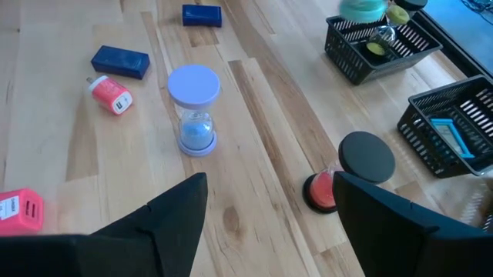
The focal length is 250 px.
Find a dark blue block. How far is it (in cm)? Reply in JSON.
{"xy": [115, 61], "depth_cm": 31.9}
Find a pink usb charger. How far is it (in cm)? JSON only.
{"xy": [21, 202], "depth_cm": 20.8}
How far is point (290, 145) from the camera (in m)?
0.313
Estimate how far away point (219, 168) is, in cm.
28.3
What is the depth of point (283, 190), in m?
0.282
